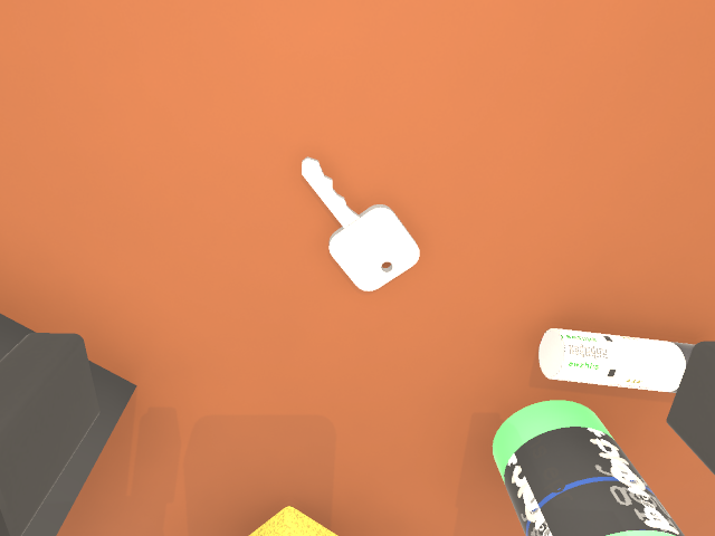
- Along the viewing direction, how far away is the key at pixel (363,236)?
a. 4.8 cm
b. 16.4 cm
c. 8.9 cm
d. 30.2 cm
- b
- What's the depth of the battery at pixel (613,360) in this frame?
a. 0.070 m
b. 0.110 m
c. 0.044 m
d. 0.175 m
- d
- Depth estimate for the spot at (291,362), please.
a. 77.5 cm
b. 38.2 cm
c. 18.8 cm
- c
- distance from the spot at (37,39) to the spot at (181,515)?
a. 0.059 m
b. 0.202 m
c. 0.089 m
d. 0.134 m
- b
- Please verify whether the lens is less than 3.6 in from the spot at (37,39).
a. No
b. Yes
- a
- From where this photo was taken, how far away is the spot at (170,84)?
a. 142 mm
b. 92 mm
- a
